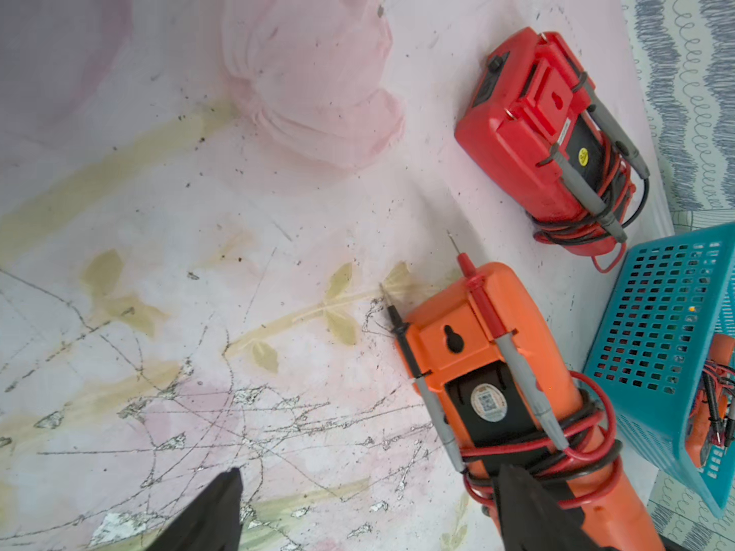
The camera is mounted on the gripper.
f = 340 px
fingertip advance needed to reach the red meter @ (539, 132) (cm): 18
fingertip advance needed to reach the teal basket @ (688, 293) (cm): 26
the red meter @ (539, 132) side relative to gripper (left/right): right
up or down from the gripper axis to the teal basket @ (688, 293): down
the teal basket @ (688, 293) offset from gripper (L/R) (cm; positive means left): -33
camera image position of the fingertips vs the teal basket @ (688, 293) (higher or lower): lower
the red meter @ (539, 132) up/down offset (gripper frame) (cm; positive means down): -8
